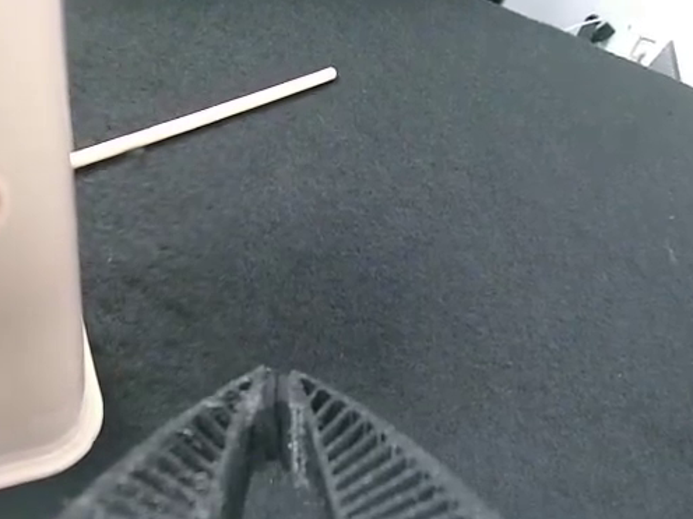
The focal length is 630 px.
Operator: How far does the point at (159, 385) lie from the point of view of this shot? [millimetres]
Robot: 193 mm
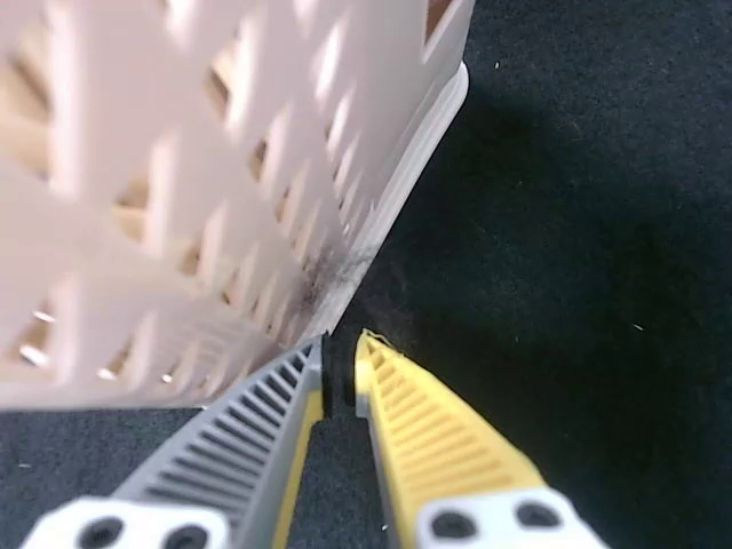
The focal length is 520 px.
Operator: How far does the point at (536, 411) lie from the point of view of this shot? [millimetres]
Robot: 152 mm
